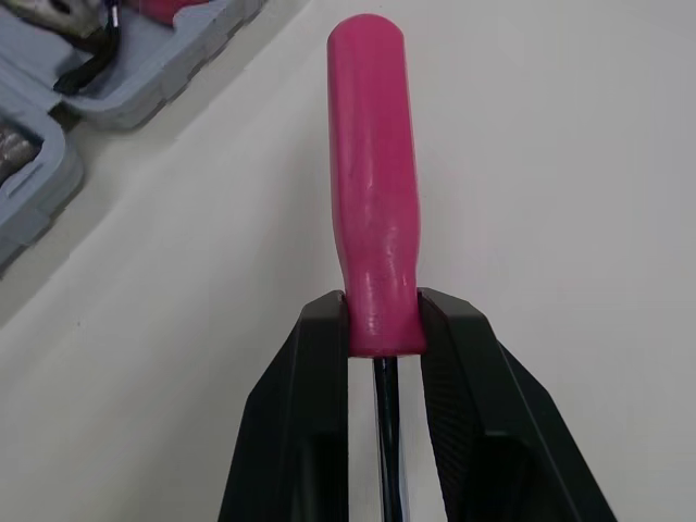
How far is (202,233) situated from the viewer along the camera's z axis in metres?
0.155

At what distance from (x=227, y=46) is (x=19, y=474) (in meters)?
0.170

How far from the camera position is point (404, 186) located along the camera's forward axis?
0.098 m

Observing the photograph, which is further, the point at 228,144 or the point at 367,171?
the point at 228,144

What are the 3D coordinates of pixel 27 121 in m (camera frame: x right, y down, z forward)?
(-0.108, -0.048, 0.140)

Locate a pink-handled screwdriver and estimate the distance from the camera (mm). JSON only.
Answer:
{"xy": [374, 185], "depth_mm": 96}

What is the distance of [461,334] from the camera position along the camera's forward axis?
0.246 ft

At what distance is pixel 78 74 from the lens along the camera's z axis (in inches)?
5.87

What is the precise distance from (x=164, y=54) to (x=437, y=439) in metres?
0.158

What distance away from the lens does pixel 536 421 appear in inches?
2.42

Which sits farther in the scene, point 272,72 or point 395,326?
point 272,72

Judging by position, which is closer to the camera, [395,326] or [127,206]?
[395,326]

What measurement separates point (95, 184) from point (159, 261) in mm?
38

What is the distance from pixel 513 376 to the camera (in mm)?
66

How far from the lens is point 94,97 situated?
157mm

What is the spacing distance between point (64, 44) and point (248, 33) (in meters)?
0.069

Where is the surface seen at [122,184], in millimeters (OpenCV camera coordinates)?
(-84, -29, 155)

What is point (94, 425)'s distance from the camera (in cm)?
13.5
